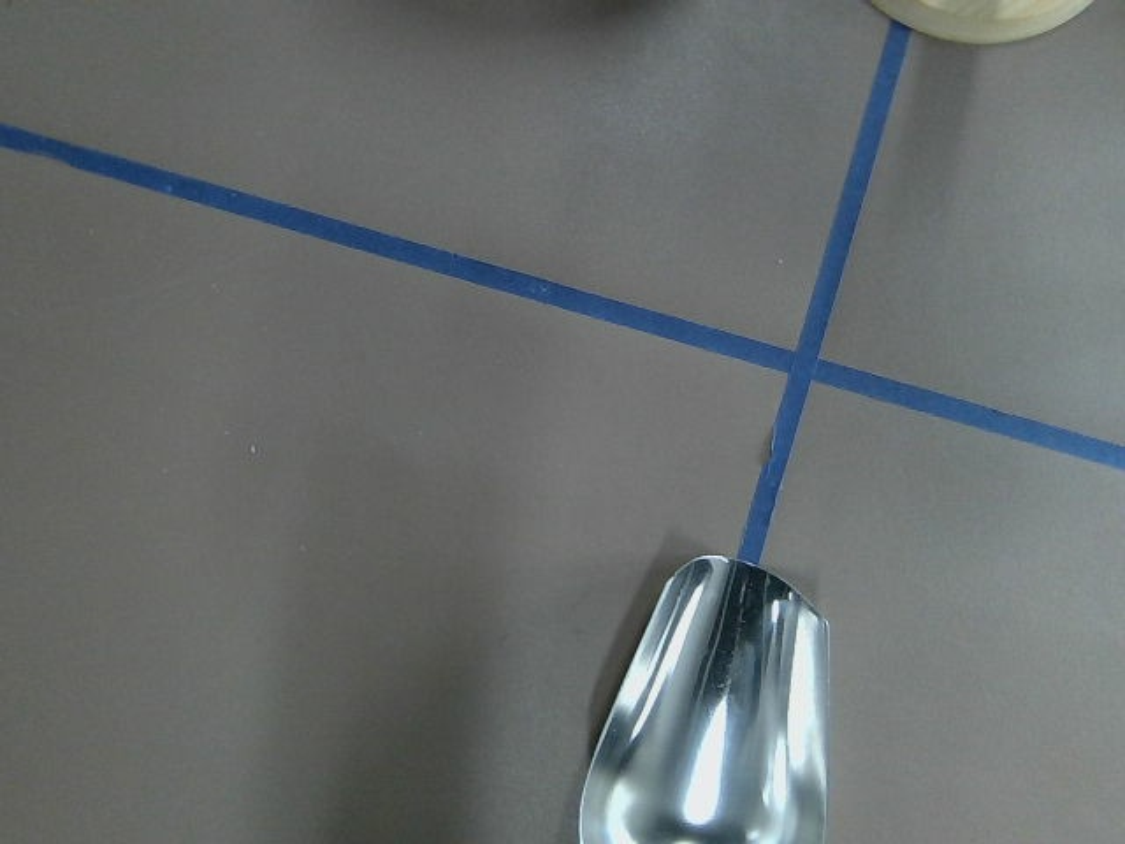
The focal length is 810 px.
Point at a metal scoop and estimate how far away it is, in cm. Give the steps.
Pixel: (712, 748)
Edges: (616, 699), (827, 699)
Size in pixels = 827 − 616 = 211 px
Real size ≈ 8.8 cm
Depth = focal length × real size / size in pixels = 810 × 8.8 / 211 = 33.8 cm
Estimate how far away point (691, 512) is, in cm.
35.2
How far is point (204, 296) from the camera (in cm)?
35.1
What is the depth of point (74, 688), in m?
0.345
